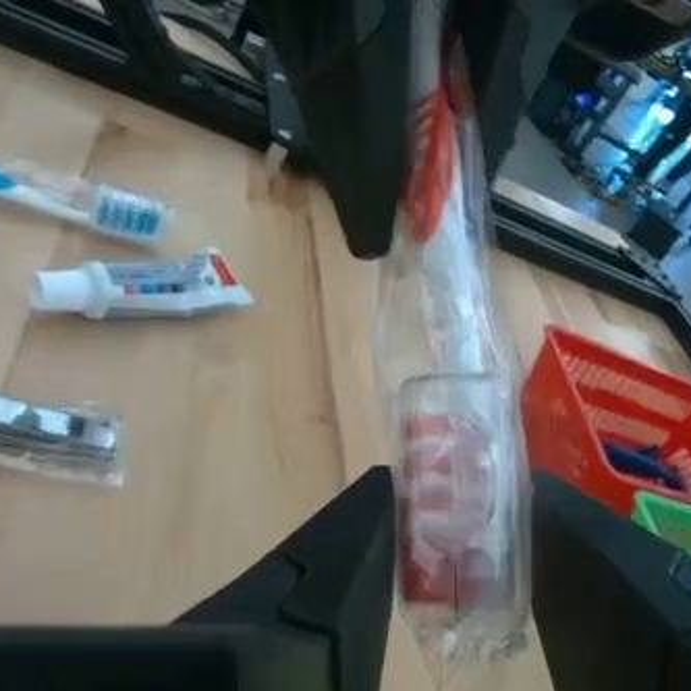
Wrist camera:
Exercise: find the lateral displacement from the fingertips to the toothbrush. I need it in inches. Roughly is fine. Left: 6 inches
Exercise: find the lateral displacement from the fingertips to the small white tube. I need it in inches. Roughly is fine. Left: 5 inches
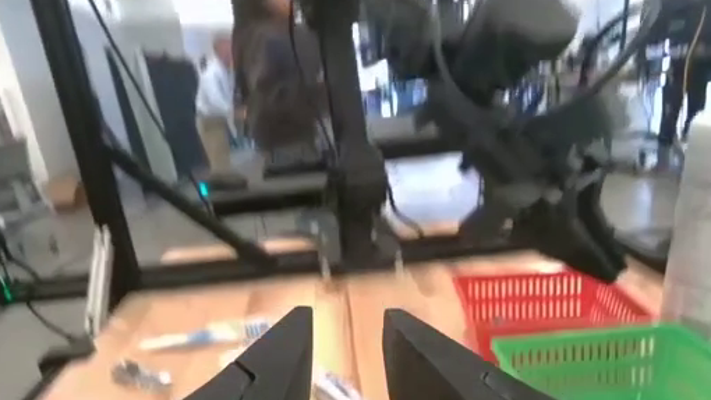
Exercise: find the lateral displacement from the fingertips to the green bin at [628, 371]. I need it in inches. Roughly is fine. Right: 10 inches
